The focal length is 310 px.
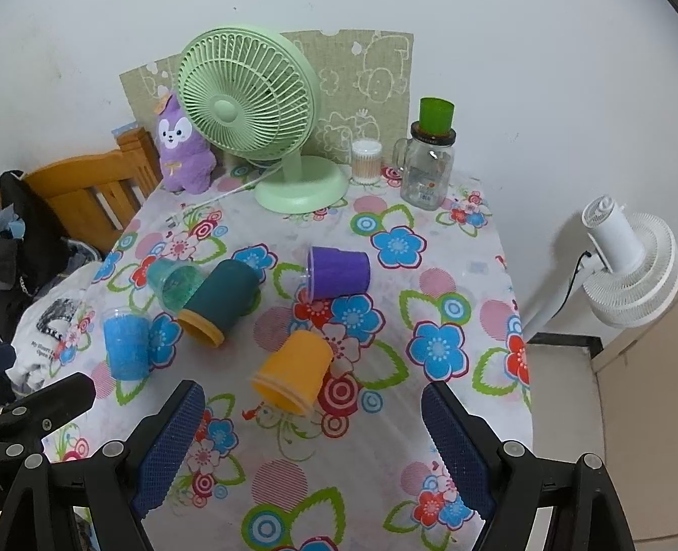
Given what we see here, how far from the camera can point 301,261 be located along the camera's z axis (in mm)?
450

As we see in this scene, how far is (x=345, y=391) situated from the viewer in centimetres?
32.8

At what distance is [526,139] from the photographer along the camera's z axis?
510 millimetres

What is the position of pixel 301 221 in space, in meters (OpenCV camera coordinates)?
(-0.062, -0.089, 0.508)

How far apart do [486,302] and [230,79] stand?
43.7 cm

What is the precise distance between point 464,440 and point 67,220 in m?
1.194

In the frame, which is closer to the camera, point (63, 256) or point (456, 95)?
point (456, 95)

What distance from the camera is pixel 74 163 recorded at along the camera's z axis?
574 millimetres

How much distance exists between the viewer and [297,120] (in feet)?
1.163

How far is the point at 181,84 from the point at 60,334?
0.575 metres

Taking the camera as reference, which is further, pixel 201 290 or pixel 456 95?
pixel 456 95

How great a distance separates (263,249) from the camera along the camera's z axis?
1.541 feet

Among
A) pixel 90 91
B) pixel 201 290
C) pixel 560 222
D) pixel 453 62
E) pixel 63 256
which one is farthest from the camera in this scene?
pixel 63 256

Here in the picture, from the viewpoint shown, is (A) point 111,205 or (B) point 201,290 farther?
(A) point 111,205

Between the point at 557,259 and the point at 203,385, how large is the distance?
91.1cm

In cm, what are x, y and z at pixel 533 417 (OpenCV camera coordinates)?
(79.6, 54.0, 96.5)

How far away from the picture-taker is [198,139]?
51.6cm

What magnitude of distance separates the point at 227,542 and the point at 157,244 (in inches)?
19.21

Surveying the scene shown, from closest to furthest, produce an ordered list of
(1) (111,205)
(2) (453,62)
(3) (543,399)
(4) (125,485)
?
(4) (125,485) → (2) (453,62) → (1) (111,205) → (3) (543,399)

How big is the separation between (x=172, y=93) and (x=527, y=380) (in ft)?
2.535

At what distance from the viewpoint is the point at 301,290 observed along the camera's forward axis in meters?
0.417

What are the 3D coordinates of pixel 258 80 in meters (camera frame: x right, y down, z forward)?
(-0.086, -0.226, 0.296)

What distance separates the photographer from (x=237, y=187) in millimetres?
583
